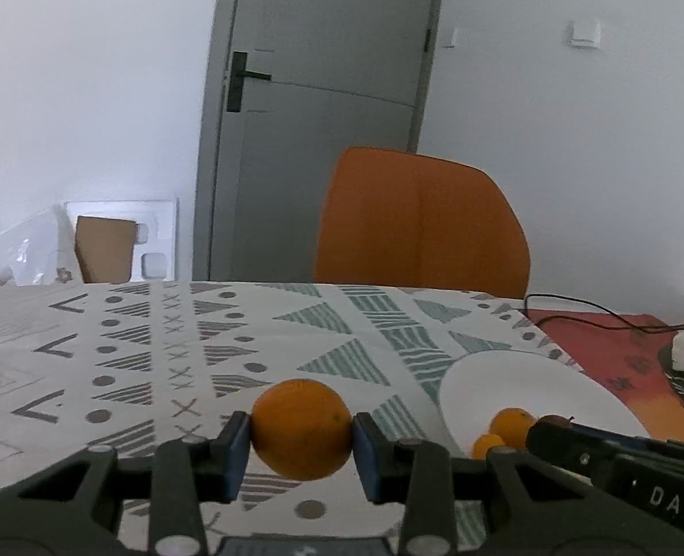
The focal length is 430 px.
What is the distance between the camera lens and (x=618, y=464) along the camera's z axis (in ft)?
0.400

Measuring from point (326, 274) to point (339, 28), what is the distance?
124.6 cm

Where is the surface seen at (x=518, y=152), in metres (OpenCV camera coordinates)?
(0.550, -0.398, 1.213)

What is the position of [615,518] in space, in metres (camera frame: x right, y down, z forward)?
(0.051, 0.041, 0.057)

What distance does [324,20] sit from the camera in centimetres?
143.9

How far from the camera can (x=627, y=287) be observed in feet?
2.774

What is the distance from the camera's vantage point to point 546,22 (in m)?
1.015

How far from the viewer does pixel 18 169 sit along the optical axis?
1256mm

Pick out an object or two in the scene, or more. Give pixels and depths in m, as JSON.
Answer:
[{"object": "white plate", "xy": [527, 386], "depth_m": 0.352}, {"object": "orange chair", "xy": [423, 223], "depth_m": 0.841}]

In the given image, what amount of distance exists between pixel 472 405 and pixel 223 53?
1.501 meters

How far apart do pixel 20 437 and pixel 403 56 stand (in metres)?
1.791

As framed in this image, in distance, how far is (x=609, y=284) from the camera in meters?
0.902

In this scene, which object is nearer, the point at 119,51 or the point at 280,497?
the point at 280,497

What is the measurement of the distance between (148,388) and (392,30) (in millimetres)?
1703

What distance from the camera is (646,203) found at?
0.793m

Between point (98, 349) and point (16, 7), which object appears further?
point (16, 7)

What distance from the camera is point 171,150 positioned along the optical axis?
146.8cm
